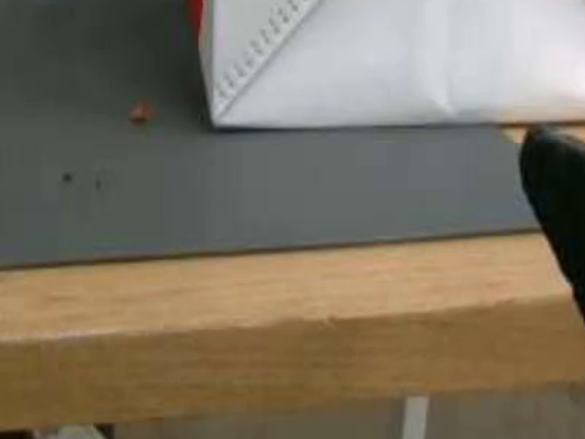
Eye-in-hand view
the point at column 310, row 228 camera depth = 238 millimeters
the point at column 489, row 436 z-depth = 1447 millimeters
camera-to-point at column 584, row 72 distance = 314 millimeters
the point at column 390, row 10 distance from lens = 296 millimeters
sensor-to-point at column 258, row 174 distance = 268 millimeters
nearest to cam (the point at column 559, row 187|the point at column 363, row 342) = the point at column 559, row 187
